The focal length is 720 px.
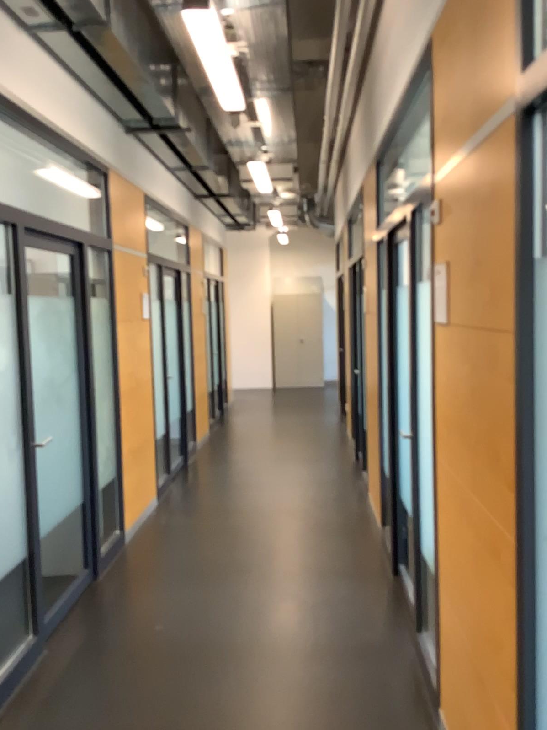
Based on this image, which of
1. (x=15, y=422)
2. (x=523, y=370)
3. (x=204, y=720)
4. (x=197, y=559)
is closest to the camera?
(x=523, y=370)

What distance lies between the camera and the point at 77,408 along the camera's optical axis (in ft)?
14.2

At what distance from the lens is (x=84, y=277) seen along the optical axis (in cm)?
426

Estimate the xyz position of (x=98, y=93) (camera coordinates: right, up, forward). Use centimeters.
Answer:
(-112, 173, 455)

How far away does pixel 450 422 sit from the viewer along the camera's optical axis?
247cm

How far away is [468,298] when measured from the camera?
213cm

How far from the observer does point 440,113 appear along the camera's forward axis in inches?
90.2

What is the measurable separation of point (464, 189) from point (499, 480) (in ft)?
2.85

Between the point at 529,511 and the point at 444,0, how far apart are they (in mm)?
1673

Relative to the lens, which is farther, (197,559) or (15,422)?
(197,559)

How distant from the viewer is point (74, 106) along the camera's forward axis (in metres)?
4.14

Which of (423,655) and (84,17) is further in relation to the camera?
(84,17)

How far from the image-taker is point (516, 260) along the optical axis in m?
1.64

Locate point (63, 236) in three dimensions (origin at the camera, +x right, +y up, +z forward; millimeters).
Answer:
(-1084, 661, 3707)

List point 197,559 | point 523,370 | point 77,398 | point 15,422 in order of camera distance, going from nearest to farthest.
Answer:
point 523,370 < point 15,422 < point 77,398 < point 197,559

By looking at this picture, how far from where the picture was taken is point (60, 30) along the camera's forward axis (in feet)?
12.9

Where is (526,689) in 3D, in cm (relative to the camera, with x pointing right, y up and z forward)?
(59, -76, 170)

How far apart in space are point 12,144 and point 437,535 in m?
2.60

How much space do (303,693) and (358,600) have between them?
99 cm

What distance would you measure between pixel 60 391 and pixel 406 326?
6.59 feet

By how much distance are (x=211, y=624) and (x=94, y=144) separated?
2.95 m

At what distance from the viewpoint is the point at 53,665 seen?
332cm

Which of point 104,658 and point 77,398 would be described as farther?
point 77,398
